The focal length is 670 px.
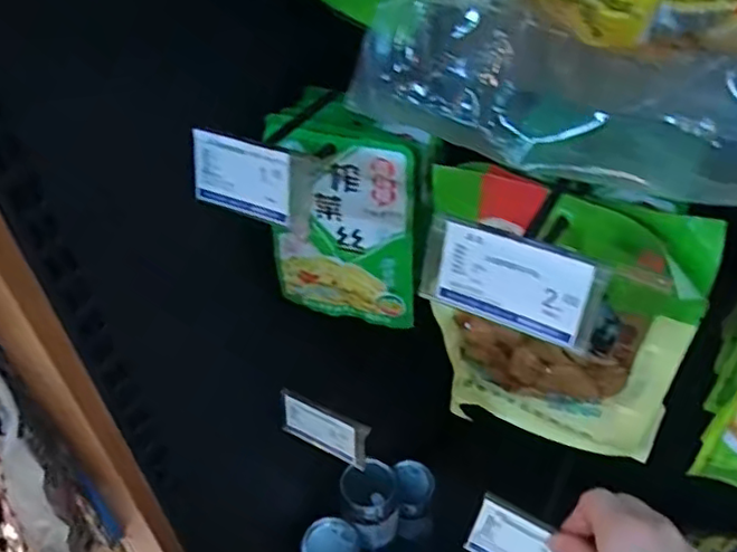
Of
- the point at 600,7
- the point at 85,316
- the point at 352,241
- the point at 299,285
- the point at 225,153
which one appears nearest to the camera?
the point at 600,7

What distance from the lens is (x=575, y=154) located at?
0.25 metres

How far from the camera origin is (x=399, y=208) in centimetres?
43.2

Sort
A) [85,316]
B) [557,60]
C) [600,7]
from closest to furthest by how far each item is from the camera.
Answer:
[600,7], [557,60], [85,316]

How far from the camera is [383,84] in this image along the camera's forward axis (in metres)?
0.24

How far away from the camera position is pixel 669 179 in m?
0.24

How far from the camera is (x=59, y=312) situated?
0.39 meters

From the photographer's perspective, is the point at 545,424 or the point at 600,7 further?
the point at 545,424

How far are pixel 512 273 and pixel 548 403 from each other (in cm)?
19.2

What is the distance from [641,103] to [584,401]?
24.4 cm

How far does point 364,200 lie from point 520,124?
0.19 meters

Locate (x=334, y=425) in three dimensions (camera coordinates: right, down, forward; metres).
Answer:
(-0.027, 0.118, 0.532)

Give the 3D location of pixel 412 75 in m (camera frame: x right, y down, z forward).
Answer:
(0.016, -0.073, 0.247)

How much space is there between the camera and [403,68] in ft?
0.81

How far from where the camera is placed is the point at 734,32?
0.21 metres

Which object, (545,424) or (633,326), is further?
(545,424)

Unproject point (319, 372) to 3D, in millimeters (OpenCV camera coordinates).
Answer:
(-81, 158, 1102)

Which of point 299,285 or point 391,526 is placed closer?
point 299,285

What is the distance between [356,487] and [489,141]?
2.127ft

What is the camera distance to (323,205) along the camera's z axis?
0.45m

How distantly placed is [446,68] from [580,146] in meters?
0.06

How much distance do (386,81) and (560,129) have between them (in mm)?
67

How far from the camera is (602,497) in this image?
0.41 m
